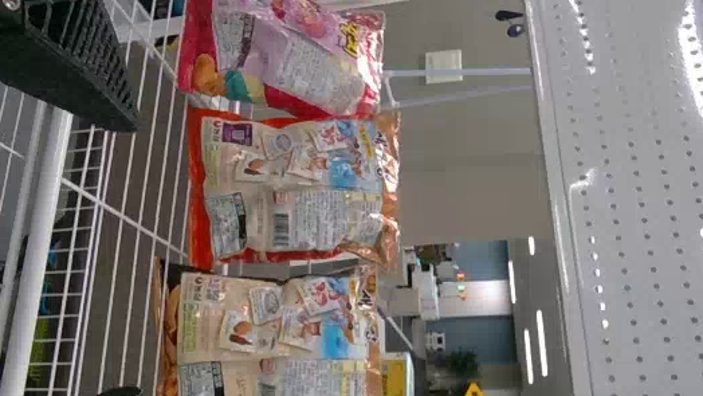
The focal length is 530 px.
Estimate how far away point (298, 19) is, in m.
0.538
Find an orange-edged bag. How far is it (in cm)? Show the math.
Position in the image: (285, 189)
Edges: (192, 189), (397, 189)
Size in pixels = 397 - 192 = 205 px
Actual size ≈ 20.1 cm
Depth = focal length * actual size / size in pixels = 530 * 20.1 / 205 = 52.0 cm
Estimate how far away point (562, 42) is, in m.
0.567
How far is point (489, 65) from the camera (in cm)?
172.5
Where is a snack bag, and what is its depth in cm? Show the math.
Position in the image: (262, 44)
Edges: (185, 13), (382, 57)
Size in pixels = sqrt((382 - 185)^2 + (57 - 13)^2) = 202 px
Actual size ≈ 21.8 cm
Depth = focal length * actual size / size in pixels = 530 * 21.8 / 202 = 57.2 cm
